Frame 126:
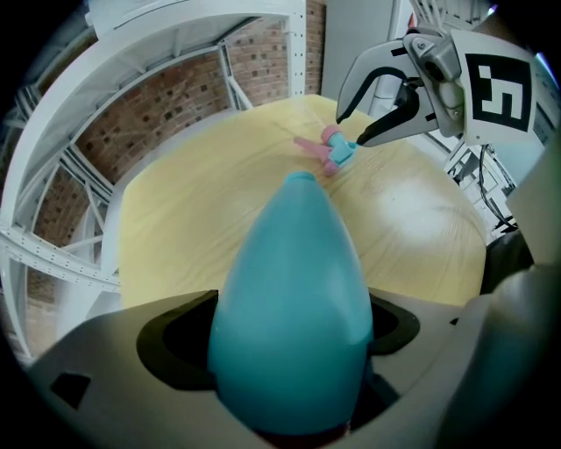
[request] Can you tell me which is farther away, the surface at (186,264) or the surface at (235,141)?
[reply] The surface at (235,141).
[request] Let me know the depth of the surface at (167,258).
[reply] 124 millimetres.
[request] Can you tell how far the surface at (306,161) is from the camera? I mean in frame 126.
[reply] 179 millimetres.
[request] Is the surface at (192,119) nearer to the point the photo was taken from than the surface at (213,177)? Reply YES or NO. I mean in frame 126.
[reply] NO.
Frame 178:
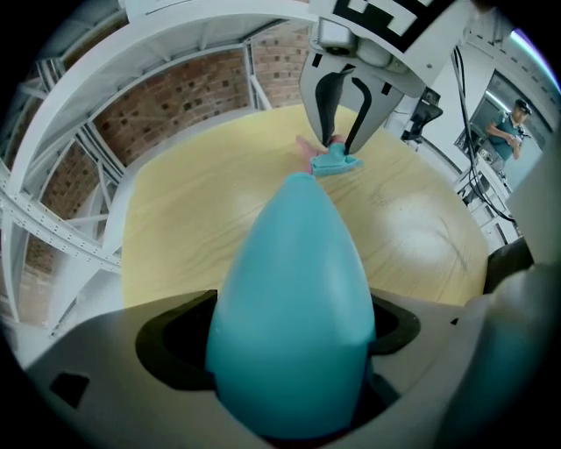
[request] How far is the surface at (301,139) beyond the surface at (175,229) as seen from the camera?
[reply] 77 millimetres.
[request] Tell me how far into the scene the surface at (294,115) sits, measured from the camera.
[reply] 266 millimetres.
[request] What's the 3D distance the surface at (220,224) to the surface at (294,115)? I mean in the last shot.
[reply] 304 millimetres.
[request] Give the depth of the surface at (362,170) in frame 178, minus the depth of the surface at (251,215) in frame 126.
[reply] 37 millimetres.
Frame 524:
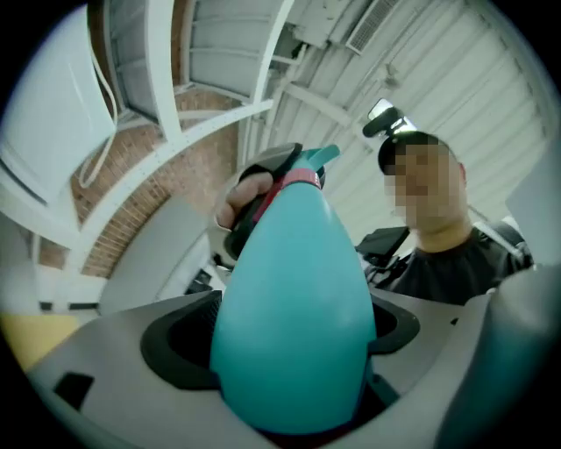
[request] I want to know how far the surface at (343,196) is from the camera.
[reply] 1918 millimetres.
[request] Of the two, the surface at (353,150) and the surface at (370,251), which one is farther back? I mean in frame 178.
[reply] The surface at (353,150).
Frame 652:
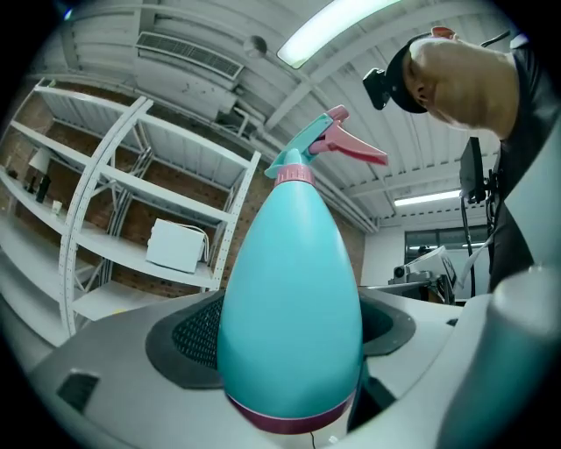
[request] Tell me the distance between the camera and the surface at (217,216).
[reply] 772 millimetres.
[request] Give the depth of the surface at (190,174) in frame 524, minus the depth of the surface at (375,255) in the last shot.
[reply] -1979 millimetres.
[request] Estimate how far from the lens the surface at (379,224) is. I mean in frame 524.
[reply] 1916 millimetres.
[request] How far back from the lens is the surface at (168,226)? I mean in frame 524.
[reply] 945 millimetres.
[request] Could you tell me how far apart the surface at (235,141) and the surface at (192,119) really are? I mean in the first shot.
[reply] 814 millimetres.
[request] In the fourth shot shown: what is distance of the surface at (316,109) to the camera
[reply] 1246 millimetres.
